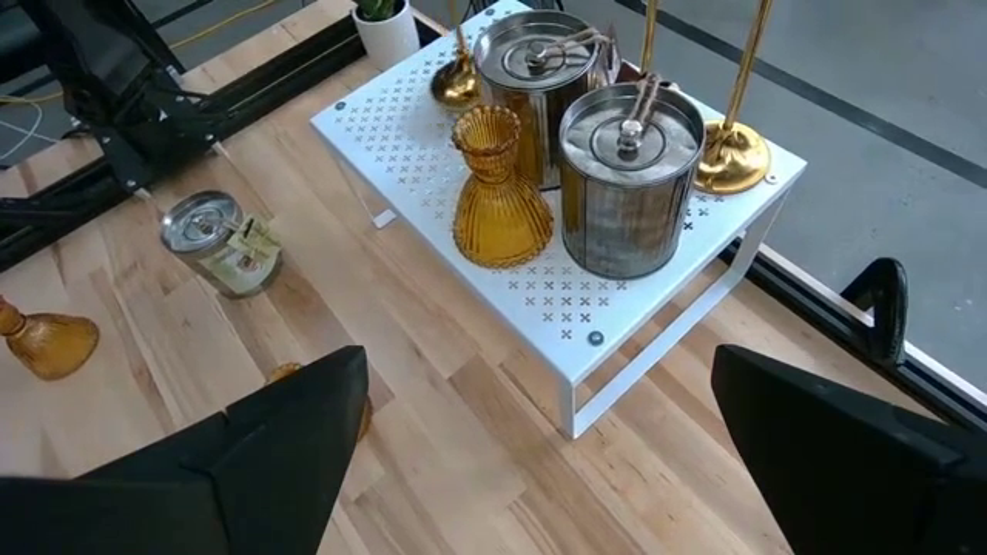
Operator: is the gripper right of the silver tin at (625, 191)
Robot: No
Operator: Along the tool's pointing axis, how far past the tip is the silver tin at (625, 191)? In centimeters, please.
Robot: 15.1
